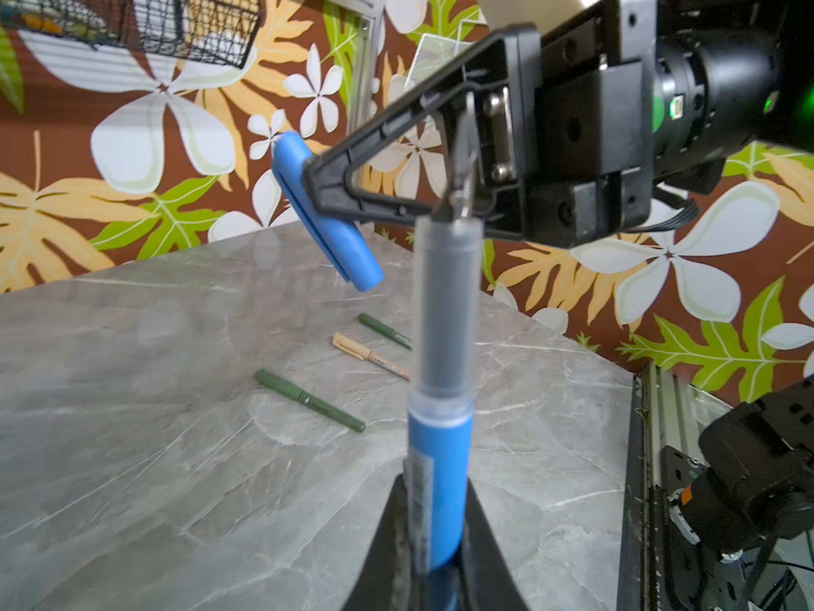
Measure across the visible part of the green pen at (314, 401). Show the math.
Real span ~ 13.9 cm
Endpoints: (255, 372), (365, 427)
Span in the image = sqrt((365 - 255)**2 + (427 - 372)**2) = 123 px
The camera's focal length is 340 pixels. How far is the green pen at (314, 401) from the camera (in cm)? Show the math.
Distance from the camera = focal length * real span / span in the image = 340 * 13.9 / 123 = 38.4 cm
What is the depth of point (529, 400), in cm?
48.3
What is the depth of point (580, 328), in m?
0.682
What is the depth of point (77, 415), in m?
0.315
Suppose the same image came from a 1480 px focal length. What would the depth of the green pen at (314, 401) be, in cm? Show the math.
Distance from the camera = focal length * real span / span in the image = 1480 * 13.9 / 123 = 167.3 cm
